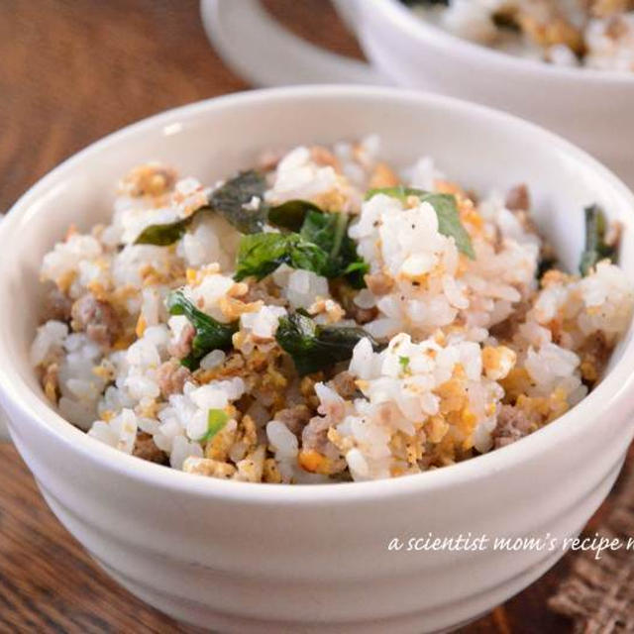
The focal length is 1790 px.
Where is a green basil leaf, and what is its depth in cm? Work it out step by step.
Location: (219, 204)
Edges: (135, 244), (265, 188)
Size in the image = √((265 - 135)² + (244 - 188)²) = 142 px
Real size ≈ 2.9 cm
Distance = focal length × real size / size in the image = 1790 × 2.9 / 142 = 36.6 cm
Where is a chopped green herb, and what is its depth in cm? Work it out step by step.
Location: (304, 250)
Edges: (238, 254), (356, 248)
Size in the image = √((356 - 238)² + (254 - 248)²) = 118 px
Real size ≈ 2.3 cm
Distance = focal length × real size / size in the image = 1790 × 2.3 / 118 = 34.9 cm
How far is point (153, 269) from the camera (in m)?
0.360
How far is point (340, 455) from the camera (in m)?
0.318
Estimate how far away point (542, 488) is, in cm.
31.3
